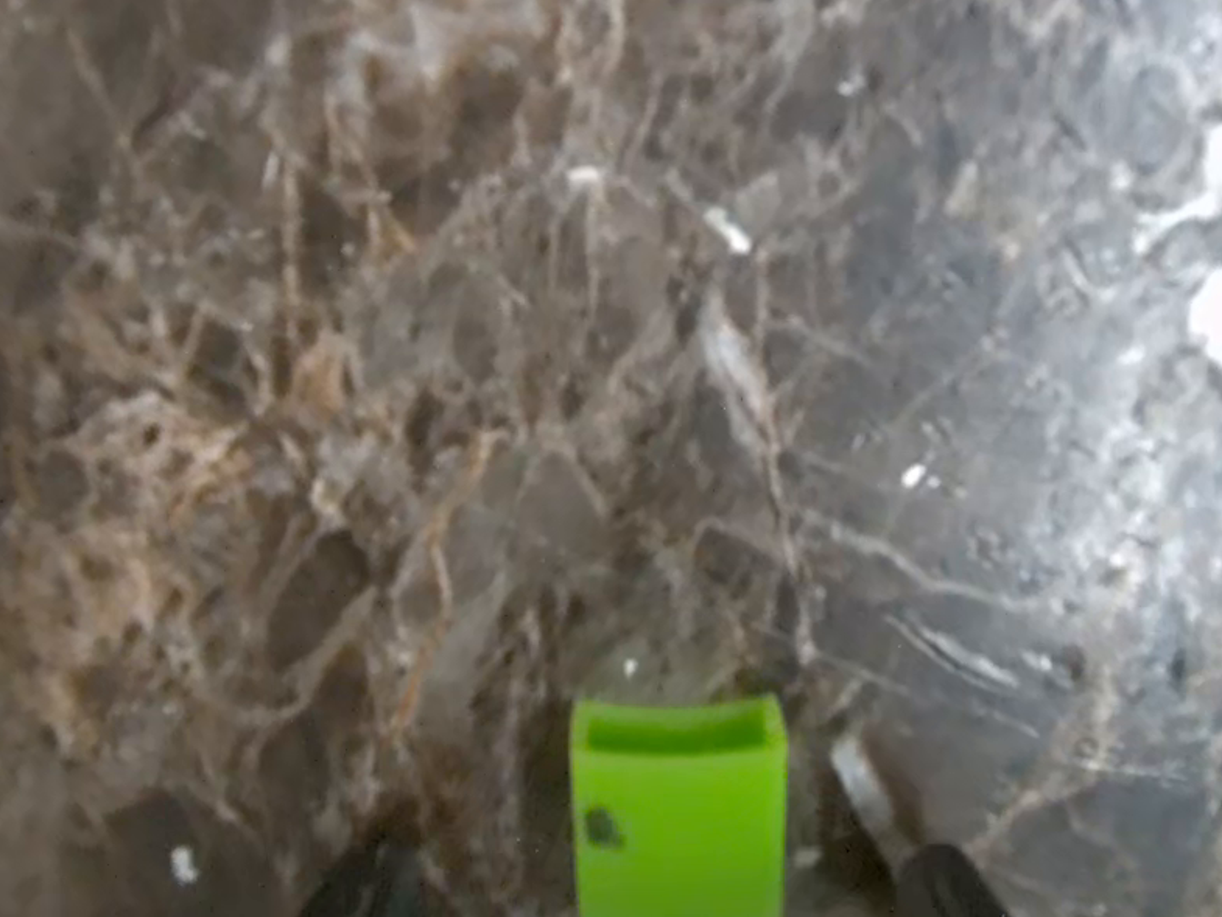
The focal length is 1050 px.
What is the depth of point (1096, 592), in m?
0.095
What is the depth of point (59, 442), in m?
0.091
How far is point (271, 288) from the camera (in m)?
0.089
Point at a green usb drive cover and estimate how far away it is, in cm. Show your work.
Position in the image: (676, 815)
Edges: (571, 820), (786, 816)
Apparent size = √((786 − 571)² + (820 − 816)²) = 215 px
True size ≈ 1.8 cm
Distance from the camera = focal length × true size ÷ apparent size = 1050 × 1.8 ÷ 215 = 8.8 cm
